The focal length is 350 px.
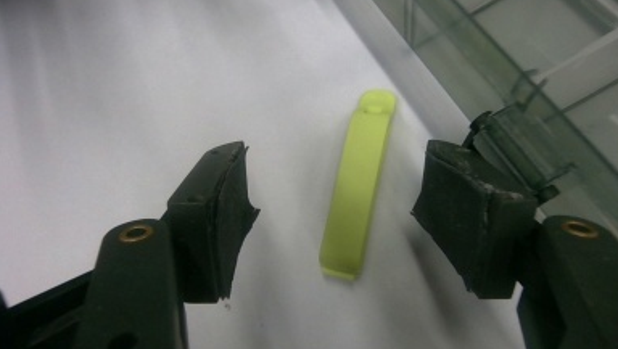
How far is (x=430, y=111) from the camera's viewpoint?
4.87 inches

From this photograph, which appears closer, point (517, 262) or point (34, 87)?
point (517, 262)

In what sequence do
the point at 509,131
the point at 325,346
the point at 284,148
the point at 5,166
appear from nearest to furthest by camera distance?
1. the point at 509,131
2. the point at 325,346
3. the point at 284,148
4. the point at 5,166

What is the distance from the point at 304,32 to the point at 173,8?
2.91 inches

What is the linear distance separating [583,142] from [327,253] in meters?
0.070

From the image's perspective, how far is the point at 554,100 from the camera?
0.097 meters

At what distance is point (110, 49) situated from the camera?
0.176 metres

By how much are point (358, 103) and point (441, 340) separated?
84 mm

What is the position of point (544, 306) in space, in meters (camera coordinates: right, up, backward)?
(0.044, -0.024, -0.064)

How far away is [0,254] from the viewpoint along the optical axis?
15.3cm

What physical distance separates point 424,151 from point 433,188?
0.113 feet

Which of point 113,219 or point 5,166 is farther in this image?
point 5,166

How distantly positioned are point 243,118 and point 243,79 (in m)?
0.019

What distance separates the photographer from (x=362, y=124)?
117 mm

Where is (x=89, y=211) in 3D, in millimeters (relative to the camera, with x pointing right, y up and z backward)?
(-93, -16, -148)

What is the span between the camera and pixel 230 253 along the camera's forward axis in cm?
8.2

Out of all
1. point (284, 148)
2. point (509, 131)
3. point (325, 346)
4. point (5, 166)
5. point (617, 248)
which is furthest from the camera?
point (5, 166)

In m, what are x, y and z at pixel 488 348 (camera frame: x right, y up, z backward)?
(0.051, -0.049, -0.098)

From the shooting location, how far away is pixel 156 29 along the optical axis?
0.563ft

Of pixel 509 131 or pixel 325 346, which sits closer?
pixel 509 131

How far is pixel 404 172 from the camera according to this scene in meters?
0.120

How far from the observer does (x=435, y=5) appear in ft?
0.313
